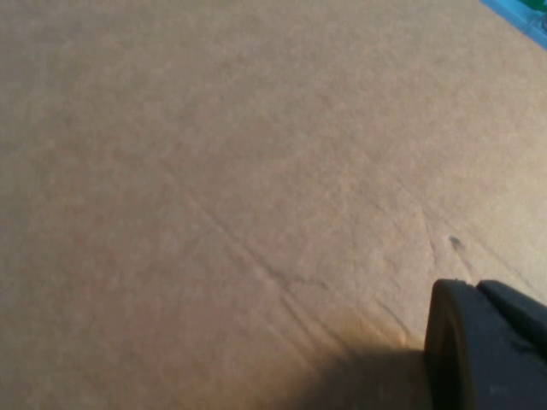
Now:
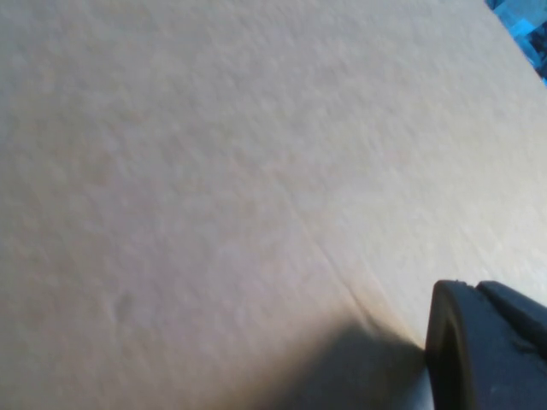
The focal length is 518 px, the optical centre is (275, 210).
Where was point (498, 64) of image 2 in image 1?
[515, 69]
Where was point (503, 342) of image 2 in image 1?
on the gripper
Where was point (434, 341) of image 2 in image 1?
on the gripper
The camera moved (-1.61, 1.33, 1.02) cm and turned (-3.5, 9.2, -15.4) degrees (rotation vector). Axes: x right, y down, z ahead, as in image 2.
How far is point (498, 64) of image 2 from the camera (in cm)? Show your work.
In image 1: (515, 69)
Lens distortion: small
Without the rotation = (515, 69) rotated by (3.5, -9.2, 15.4) degrees = (454, 100)
Disparity in x = 454 - 498 = -44 px
Pixels from centre = 454 - 275 = 179 px
Depth = (focal length * move right - pixels from centre * move ahead) / disparity = (518 * (-1.61) - 179 * 1.02) / (-44) = (-833.98 - 182.58) / (-44) = -1016.56 / (-44) = 23.1 cm
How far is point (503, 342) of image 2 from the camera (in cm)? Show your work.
In image 1: it moves with the camera, so can't triangulate
Depth ≈ 9.0 cm
